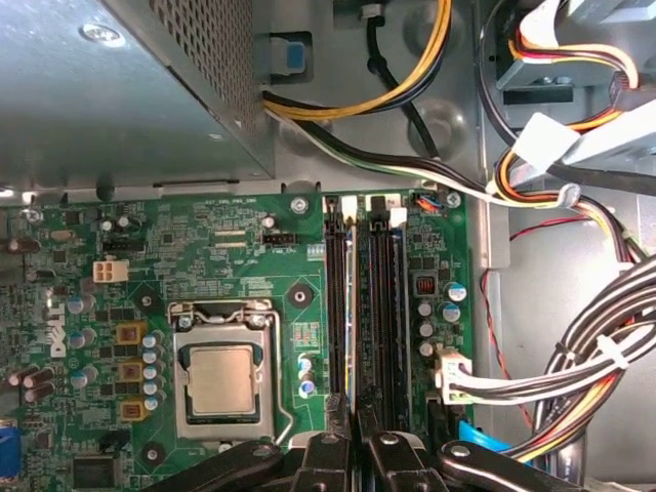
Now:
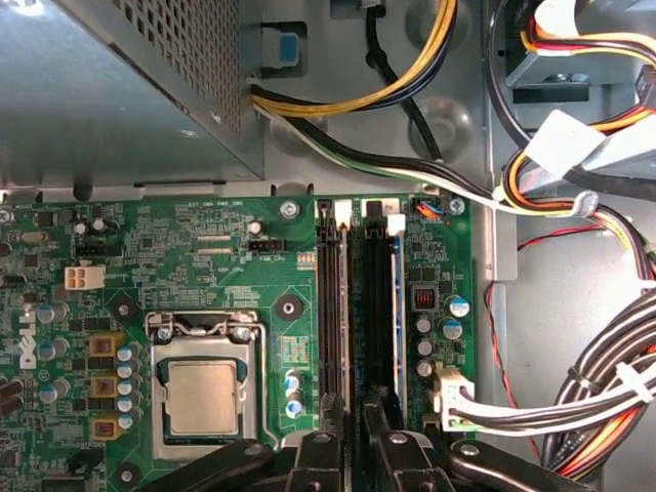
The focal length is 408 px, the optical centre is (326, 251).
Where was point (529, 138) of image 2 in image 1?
[516, 137]
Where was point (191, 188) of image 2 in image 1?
[207, 187]
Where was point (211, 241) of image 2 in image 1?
[227, 236]
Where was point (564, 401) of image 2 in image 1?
[552, 371]
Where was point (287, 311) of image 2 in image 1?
[299, 299]
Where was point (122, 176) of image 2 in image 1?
[142, 177]
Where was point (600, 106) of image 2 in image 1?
[583, 105]
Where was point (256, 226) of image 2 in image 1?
[270, 220]
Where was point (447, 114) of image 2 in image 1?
[443, 115]
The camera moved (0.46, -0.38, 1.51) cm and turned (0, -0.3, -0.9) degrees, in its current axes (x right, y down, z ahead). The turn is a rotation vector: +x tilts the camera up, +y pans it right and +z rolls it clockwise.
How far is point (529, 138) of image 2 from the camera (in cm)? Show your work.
Same point in image 1: (516, 137)
Lens distortion: small
With the camera's turn undone = (516, 137) rotated by (0, 0.3, 0.9) degrees = (520, 140)
Disparity in x = 520 - 529 = -9 px, too small to triangulate
Depth by eye ≈ 11.5 cm
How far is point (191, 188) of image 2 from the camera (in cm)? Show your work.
Same point in image 1: (207, 187)
Lens distortion: small
With the camera's turn undone = (207, 187) rotated by (0, 0.3, 0.9) degrees = (210, 185)
Disparity in x = 210 - 191 = 19 px
Pixels from centre = 210 - 326 = -116 px
Depth = (focal length * move right - pixels from centre * move ahead) / disparity = (408 * 0.46 - (-116) * 1.51) / 19 = (187.68 - (-175.16)) / 19 = 362.84 / 19 = 19.1 cm
